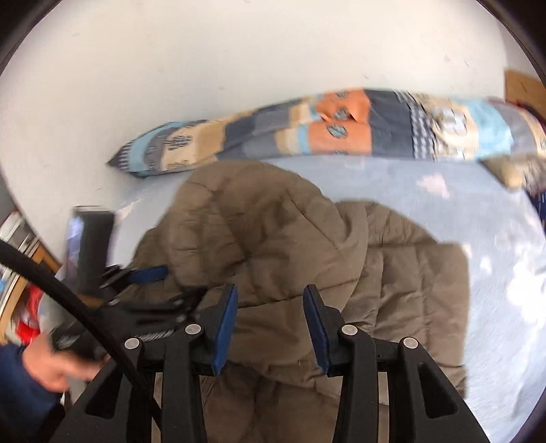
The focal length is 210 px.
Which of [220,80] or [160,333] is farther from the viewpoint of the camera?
[220,80]

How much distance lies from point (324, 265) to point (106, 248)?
167mm

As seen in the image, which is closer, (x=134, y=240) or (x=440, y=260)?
(x=440, y=260)

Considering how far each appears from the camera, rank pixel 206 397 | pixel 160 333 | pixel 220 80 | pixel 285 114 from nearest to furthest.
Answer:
pixel 160 333, pixel 206 397, pixel 285 114, pixel 220 80

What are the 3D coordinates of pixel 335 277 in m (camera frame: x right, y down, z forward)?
(0.054, 0.037, 0.165)

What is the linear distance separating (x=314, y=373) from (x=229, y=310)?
0.12 meters

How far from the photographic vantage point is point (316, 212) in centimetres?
19.5

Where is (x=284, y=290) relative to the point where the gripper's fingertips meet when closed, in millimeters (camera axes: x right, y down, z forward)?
(11, 11, 41)

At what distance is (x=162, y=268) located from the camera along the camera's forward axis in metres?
0.24

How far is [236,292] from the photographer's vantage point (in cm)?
11.0

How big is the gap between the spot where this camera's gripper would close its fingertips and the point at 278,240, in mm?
68

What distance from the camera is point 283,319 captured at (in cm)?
16.1

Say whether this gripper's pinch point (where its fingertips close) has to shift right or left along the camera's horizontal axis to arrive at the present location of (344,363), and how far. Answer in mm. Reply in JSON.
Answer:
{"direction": "right", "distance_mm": 25}

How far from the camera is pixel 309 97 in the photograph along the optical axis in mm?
759

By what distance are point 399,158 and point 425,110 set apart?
0.17m

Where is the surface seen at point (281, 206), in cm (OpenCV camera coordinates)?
(1.1, -2.7, 20.5)

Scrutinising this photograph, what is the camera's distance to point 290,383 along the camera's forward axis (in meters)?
0.15

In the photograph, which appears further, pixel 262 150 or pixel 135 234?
pixel 262 150

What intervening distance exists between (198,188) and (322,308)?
0.663ft

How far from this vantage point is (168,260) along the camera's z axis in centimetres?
22.7

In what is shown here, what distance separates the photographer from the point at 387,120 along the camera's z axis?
0.42 m

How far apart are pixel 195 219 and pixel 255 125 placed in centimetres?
47.2

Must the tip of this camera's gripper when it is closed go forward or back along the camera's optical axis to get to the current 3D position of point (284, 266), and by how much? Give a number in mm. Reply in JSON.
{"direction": "forward", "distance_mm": 47}

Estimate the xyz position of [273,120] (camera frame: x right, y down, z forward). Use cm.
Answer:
(1.2, -33.7, 56.1)

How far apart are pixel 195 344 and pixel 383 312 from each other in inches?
6.37

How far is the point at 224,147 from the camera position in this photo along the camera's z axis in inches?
24.65

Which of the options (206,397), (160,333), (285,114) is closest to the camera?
(160,333)
